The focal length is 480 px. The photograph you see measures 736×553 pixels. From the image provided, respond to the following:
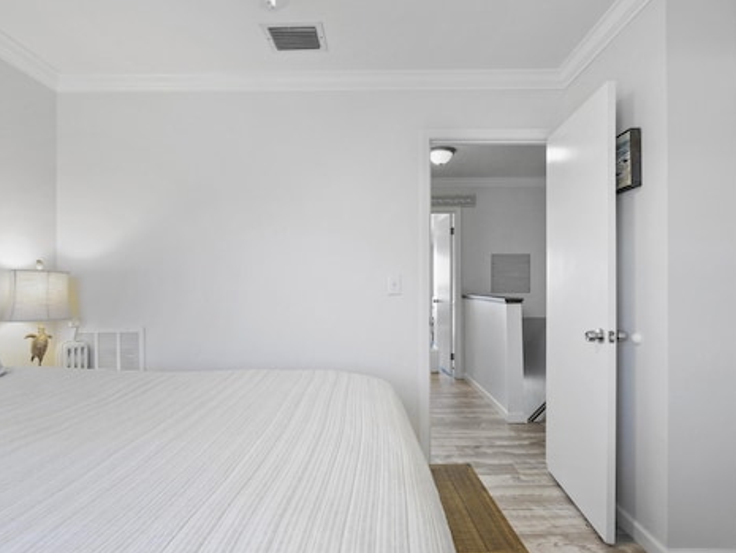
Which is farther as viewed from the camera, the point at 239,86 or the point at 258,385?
the point at 239,86

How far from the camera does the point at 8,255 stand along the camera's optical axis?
2.61 m

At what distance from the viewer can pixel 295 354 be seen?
2.96 metres

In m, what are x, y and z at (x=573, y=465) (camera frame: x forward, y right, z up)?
(2.53, 1.08, -1.00)

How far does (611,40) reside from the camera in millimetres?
2437

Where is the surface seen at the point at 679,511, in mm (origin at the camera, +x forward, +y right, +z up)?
(1979, 1288, -970)

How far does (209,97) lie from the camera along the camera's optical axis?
3.01 metres

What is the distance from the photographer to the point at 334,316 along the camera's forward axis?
2974 millimetres

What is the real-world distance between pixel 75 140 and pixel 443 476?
2.90m

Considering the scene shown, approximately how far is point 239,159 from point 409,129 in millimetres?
1061

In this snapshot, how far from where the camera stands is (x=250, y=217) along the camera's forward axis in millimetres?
3000

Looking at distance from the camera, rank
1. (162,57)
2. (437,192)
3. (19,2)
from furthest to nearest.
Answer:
(437,192), (162,57), (19,2)

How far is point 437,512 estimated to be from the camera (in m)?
0.93

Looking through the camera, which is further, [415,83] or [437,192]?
[437,192]

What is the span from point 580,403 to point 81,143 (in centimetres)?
326

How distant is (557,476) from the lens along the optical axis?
277cm

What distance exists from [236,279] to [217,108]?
1.06 m

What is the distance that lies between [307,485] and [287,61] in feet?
8.27

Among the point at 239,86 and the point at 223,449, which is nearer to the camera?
the point at 223,449

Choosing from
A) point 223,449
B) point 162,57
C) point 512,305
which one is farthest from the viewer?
point 512,305

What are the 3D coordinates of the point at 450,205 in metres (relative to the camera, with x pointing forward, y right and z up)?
(6.16, 1.04, 0.90)

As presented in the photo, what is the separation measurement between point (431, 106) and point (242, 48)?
114 cm

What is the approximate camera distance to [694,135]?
2.00 m
